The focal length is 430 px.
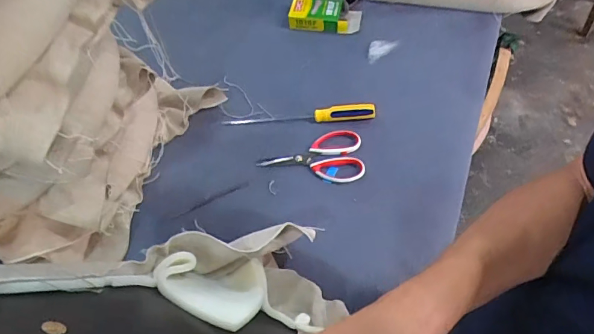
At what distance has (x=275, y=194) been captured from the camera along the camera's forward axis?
763mm

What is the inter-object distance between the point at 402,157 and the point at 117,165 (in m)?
0.509

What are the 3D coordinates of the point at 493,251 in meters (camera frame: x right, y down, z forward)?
(0.136, 0.058, 0.295)

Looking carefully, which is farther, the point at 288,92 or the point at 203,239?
the point at 288,92

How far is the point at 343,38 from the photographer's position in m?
0.918

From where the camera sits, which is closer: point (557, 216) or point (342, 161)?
point (557, 216)

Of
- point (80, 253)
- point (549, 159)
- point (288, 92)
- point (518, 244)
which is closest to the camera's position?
point (518, 244)

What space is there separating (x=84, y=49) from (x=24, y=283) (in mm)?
306

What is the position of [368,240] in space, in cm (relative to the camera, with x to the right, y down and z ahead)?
(11.8, 12.1, 70.9)

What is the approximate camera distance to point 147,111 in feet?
2.731

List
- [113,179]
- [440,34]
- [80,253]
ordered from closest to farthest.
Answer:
1. [80,253]
2. [113,179]
3. [440,34]

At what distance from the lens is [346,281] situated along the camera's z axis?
0.675 meters

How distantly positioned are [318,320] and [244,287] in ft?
0.386

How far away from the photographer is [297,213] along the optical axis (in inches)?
29.08

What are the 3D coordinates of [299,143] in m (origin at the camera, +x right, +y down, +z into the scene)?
(0.005, -0.044, 0.811)

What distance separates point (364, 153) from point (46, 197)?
507mm

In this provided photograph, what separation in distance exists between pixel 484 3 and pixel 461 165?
1.246ft

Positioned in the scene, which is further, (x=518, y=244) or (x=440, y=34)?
(x=440, y=34)

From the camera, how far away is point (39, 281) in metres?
0.428

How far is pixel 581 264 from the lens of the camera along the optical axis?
295 millimetres

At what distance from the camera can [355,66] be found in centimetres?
88.6

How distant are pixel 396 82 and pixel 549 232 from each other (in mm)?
594

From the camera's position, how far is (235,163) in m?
0.812
